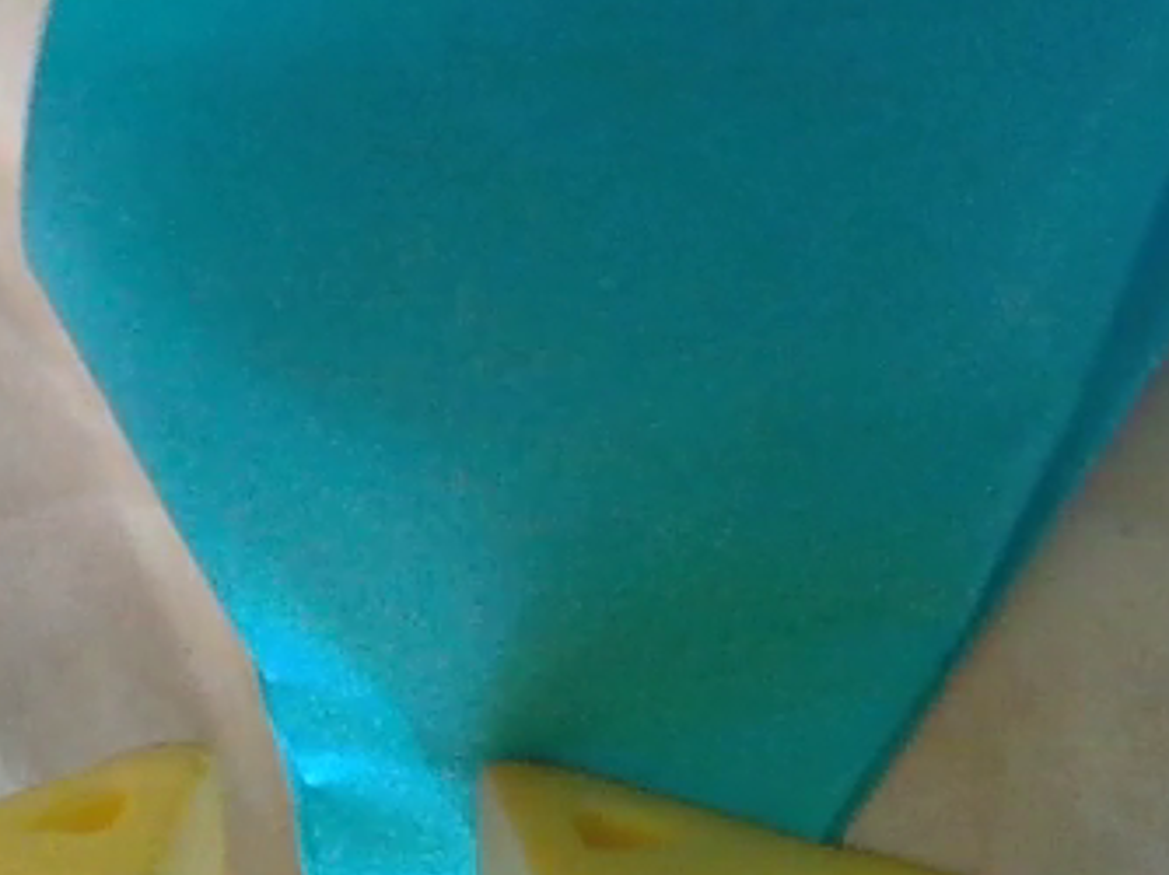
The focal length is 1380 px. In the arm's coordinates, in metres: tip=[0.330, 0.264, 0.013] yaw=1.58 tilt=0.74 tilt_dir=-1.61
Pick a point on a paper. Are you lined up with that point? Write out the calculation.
Paper: pixel (666, 138)
Spot straight below the gripper: (416, 794)
Gap right in the image ≈ 0.014 m
Gap up in the image ≈ 0.050 m
Image right, in the arm's axes = (cos(yaw), sin(yaw)) = (cos(1.58), sin(1.58)) = (-0.009, 1.000)
Image up, in the arm's axes = (-sin(yaw), cos(yaw)) = (-1.000, -0.009)
Move = gap right × image right + gap up × image up = 0.014 × (-0.009, 1.000) + 0.050 × (-1.000, -0.009) = (-0.050, 0.014) m
New position = tip + move = (0.330, 0.264) + (-0.050, 0.014) = (0.280, 0.278) m
Length of the move = √((-0.050)² + 0.014²) = 0.052 m
Lined up (within 0.02 m)? 0.052 ≥ 0.02, so no
